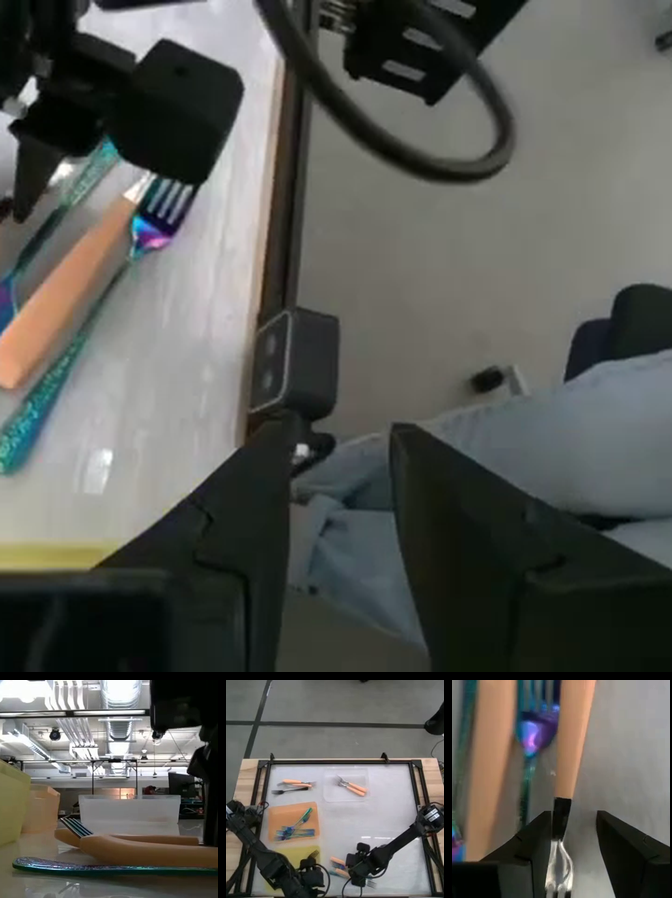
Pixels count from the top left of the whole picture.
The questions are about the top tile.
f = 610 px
L/R offset to the teal-handled fork at (40, 411): left: 4.7 inches
fingertip plane to the teal-handled fork at (40, 411): 5.6 inches
